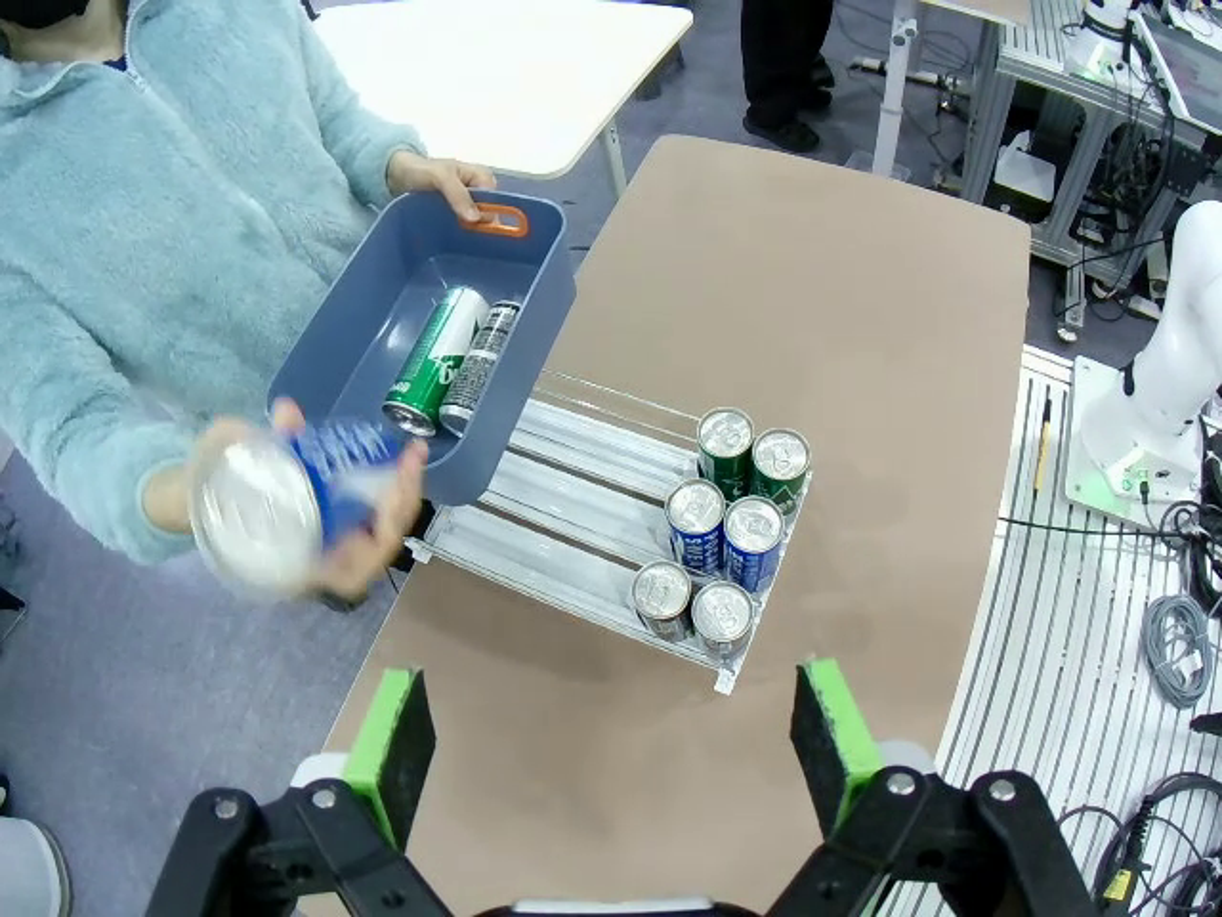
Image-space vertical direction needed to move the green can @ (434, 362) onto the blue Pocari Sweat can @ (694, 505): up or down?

Down.

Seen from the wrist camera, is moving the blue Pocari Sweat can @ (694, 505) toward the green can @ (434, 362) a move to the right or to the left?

Left.

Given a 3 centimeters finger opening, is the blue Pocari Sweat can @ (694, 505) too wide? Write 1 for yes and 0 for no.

1

